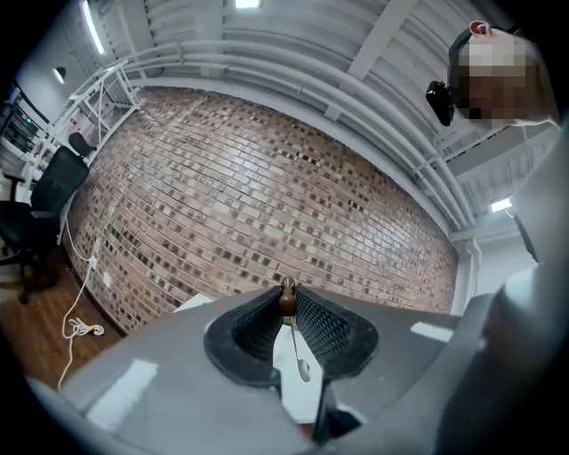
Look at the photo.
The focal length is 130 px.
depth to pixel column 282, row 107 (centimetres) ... 108.3
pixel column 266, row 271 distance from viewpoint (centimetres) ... 78.0
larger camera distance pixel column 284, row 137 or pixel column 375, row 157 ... pixel column 375, row 157
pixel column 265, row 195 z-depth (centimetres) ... 87.1
